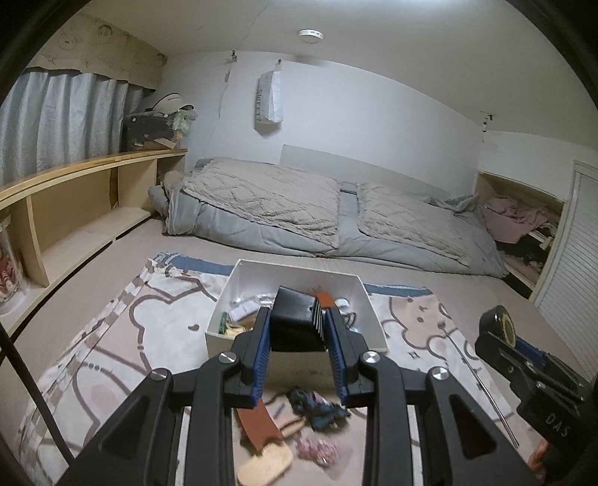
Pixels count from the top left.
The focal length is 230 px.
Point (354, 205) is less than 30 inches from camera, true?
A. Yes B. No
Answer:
B.
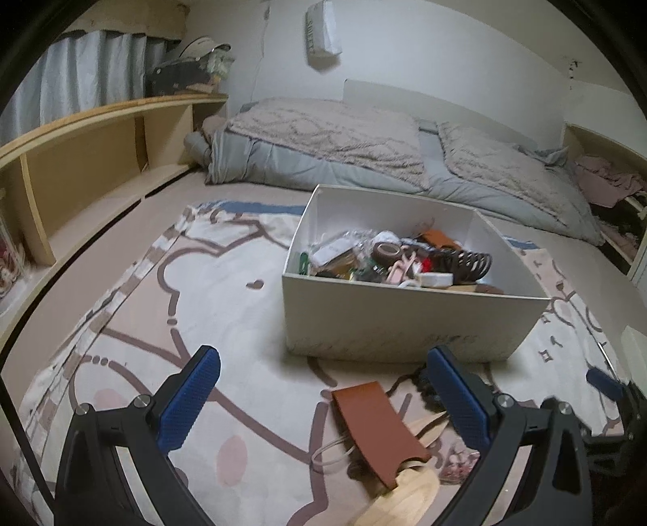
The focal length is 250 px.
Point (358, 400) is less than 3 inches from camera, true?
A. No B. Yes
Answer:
A.
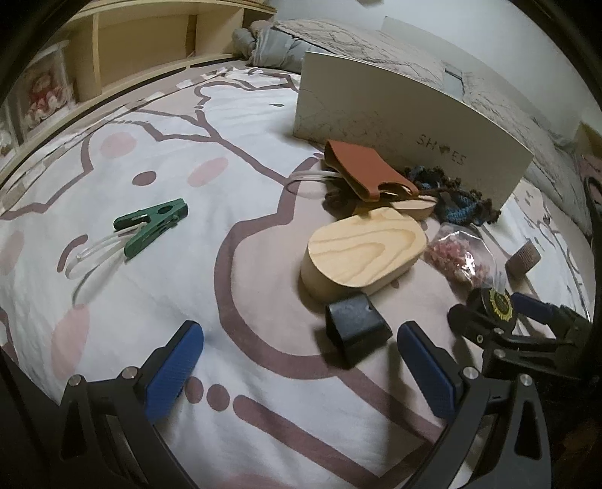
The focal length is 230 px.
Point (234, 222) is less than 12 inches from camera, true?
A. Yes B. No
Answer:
A.
